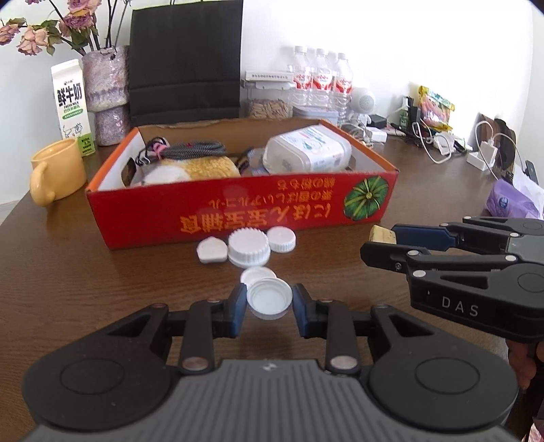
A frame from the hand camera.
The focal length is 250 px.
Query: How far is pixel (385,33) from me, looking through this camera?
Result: About 0.550 m
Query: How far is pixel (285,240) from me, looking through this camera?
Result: About 0.245 m
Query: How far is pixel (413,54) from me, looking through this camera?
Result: About 0.599 m
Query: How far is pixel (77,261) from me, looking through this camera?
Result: About 0.211 m
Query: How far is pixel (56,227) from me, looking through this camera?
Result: About 0.249 m
